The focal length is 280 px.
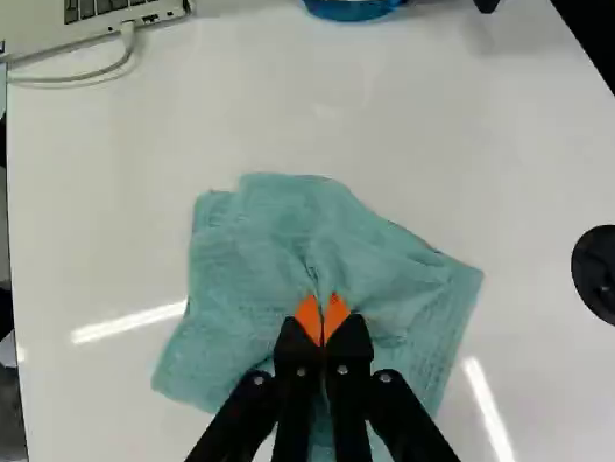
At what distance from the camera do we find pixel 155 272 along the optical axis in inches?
9.27

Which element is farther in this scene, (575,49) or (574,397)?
(575,49)

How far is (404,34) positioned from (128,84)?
286 millimetres

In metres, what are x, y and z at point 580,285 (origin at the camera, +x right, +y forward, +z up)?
(0.228, 0.213, -0.045)

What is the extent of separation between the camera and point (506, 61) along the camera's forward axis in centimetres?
29.1

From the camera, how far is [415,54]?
0.298m

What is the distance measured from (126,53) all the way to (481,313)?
0.411 metres

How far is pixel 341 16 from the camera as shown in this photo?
1.019 feet

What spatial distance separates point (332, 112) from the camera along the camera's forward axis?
28.0 cm

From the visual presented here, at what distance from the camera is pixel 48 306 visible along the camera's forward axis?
0.754 feet

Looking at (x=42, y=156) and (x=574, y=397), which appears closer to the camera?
(x=574, y=397)

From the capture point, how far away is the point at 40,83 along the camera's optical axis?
0.994 ft

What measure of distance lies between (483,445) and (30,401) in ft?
1.126

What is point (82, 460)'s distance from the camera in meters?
0.192

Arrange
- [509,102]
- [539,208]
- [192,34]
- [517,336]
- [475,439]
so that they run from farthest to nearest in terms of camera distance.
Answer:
1. [192,34]
2. [509,102]
3. [539,208]
4. [517,336]
5. [475,439]

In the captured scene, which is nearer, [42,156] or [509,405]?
[509,405]

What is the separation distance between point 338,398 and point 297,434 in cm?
2.2

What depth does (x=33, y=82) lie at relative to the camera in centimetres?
30.4

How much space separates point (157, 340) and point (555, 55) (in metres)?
0.471

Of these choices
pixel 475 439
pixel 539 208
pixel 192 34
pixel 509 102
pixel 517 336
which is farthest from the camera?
pixel 192 34

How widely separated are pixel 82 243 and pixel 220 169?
132 mm

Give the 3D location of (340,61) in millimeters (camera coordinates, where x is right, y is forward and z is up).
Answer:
(34, 299, 171)

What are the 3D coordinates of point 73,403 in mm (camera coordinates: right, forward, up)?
(-177, 205, -130)
